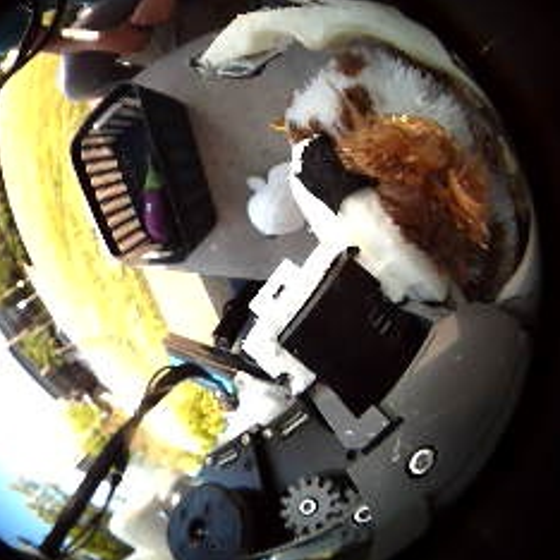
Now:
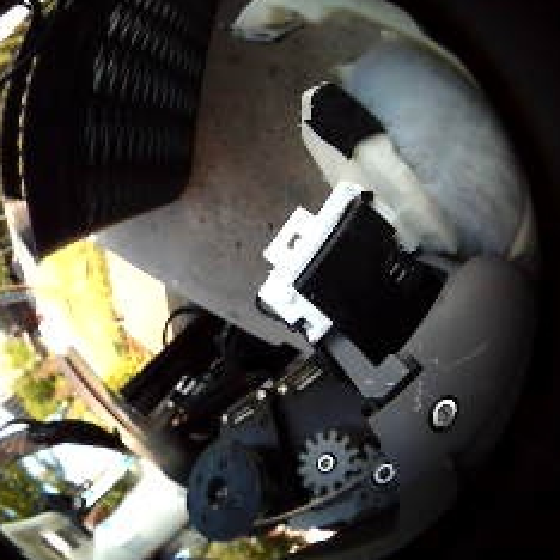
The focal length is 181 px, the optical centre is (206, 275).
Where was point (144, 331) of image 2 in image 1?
hidden
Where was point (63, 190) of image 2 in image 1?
[188, 234]
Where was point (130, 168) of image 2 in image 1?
[199, 223]
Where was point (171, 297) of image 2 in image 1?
[218, 307]
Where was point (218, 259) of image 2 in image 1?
[240, 247]
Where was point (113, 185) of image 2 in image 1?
[197, 230]
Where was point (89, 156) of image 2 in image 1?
[190, 223]
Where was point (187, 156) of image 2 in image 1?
[212, 210]
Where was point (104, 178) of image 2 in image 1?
[195, 228]
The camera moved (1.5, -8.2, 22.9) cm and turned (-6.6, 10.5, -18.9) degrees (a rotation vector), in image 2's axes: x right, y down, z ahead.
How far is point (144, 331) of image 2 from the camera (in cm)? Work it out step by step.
Match in image 1: hidden, so can't triangulate
Depth ≈ 165.7 cm
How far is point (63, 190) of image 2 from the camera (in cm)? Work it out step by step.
Match in image 1: (188, 234)
Lens distortion: too large to triangulate
Depth ≈ 7.0 cm
